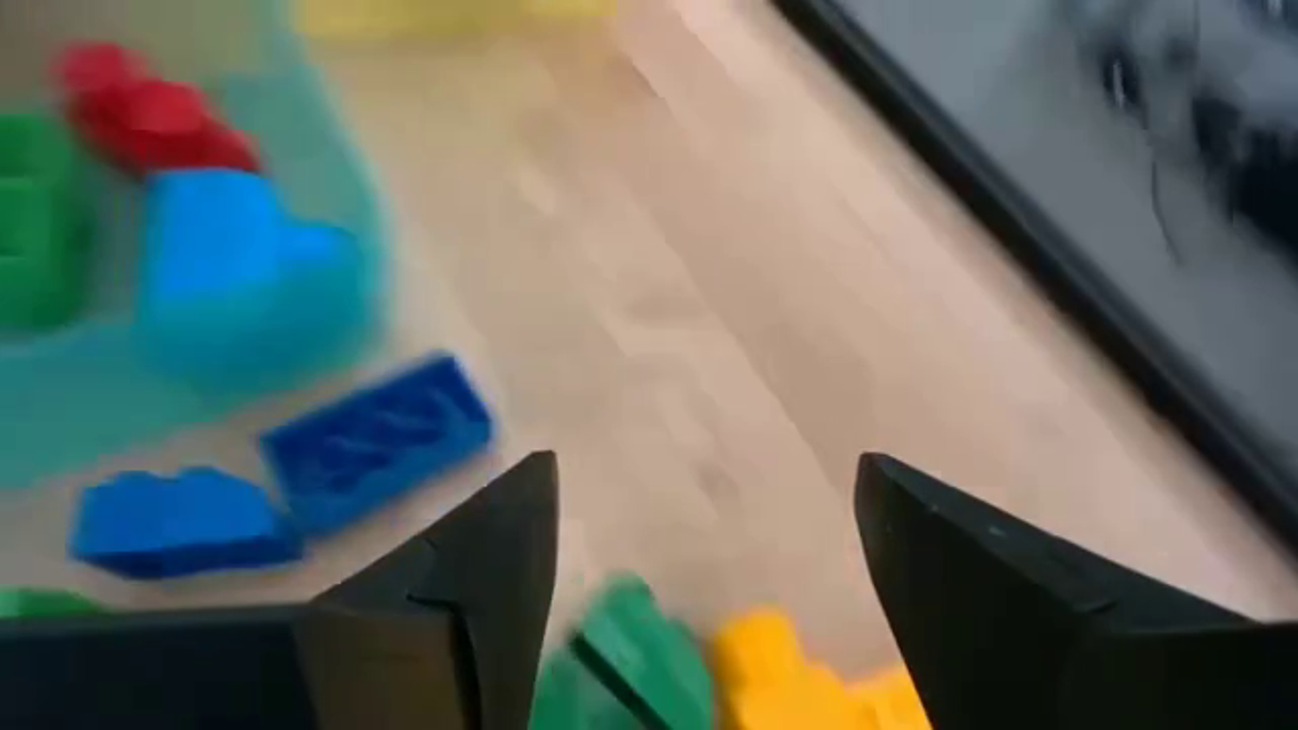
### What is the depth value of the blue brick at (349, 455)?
Around 0.20 metres

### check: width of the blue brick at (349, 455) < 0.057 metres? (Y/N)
Y

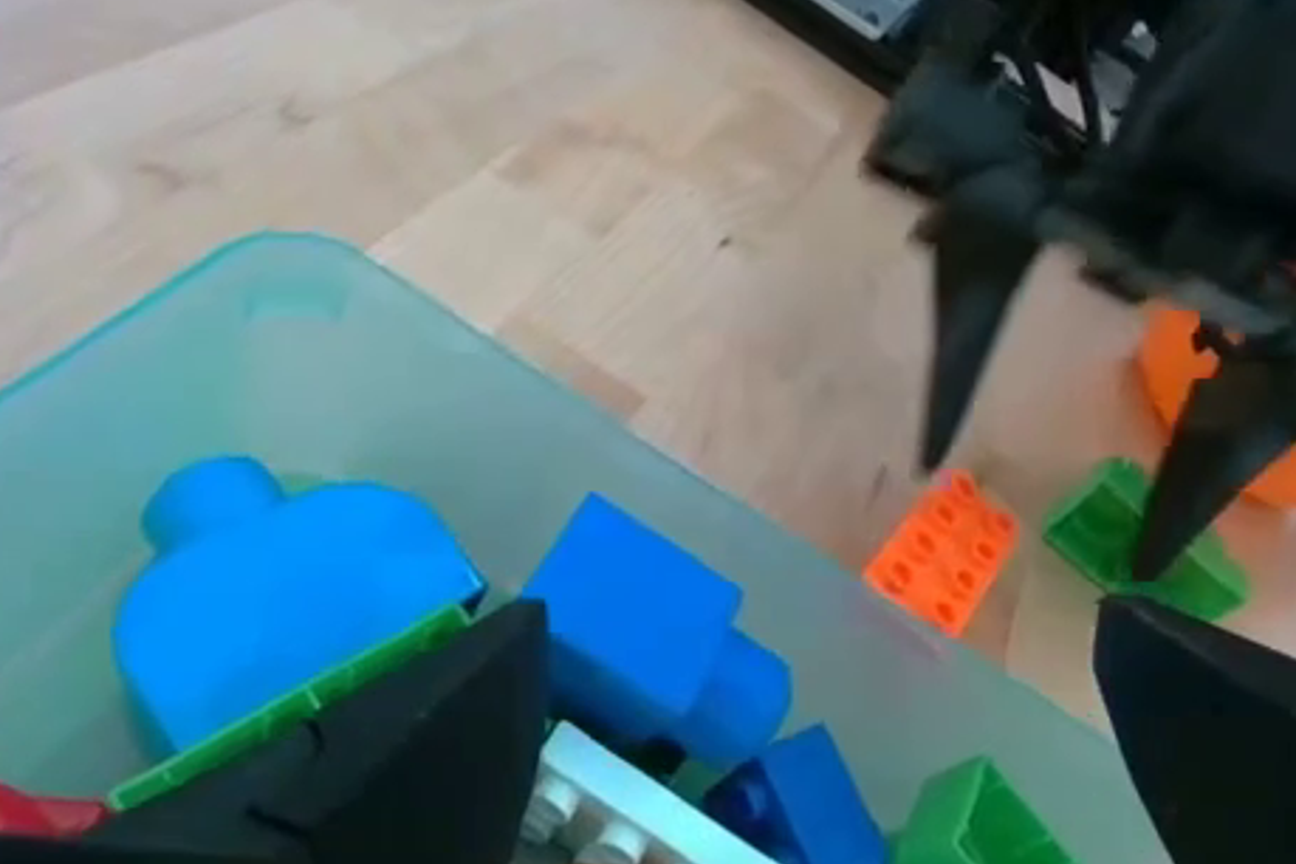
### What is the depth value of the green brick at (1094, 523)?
Around 0.32 metres

